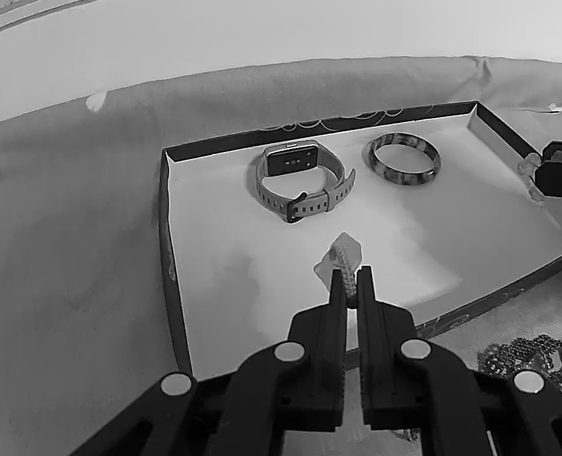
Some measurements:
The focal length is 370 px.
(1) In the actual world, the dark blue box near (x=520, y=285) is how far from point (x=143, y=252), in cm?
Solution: Approximately 24.4 centimetres
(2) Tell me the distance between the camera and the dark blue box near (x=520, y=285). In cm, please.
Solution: Approximately 18.1 centimetres
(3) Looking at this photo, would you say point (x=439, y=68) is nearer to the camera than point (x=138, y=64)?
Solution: No
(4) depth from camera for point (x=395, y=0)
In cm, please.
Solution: Approximately 31.1 centimetres
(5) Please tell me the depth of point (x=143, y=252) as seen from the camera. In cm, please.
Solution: Approximately 24.2 centimetres
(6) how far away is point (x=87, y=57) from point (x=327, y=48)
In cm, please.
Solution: Approximately 24.6 centimetres
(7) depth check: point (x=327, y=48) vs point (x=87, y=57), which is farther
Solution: Point (x=327, y=48)
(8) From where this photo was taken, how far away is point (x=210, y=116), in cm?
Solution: Approximately 34.2 centimetres
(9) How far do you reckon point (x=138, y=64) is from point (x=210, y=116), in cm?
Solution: Approximately 9.2 centimetres
